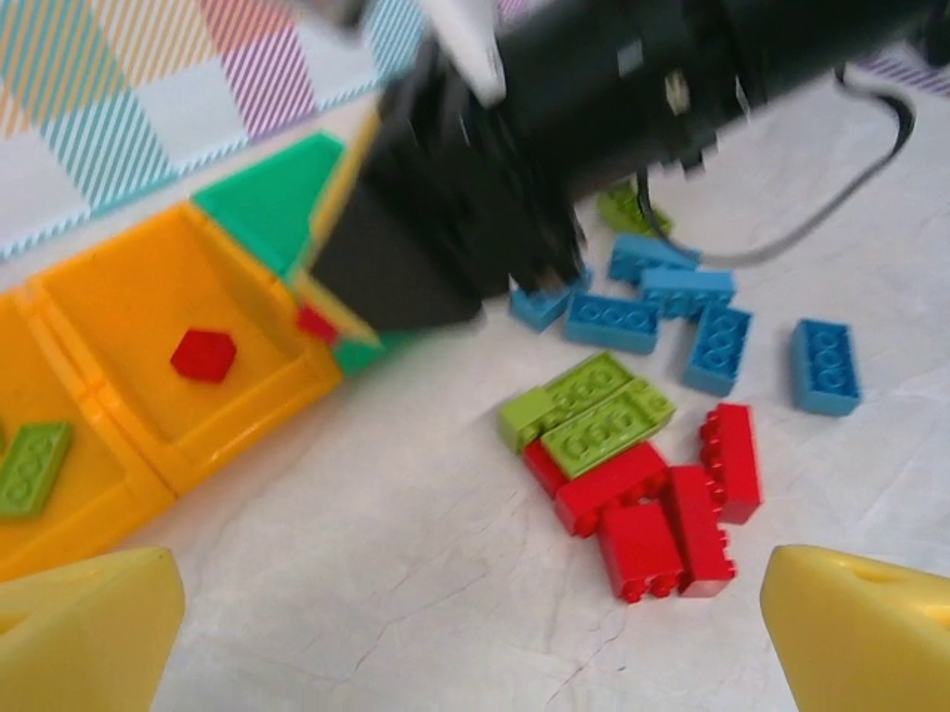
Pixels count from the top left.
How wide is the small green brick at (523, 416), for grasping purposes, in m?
0.027 m

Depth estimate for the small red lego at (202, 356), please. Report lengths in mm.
402 mm

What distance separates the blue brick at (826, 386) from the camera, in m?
0.366 m

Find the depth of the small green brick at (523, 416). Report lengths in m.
0.352 m

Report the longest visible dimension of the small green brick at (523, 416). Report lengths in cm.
3.9 cm

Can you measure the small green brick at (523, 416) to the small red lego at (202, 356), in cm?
22.6 cm

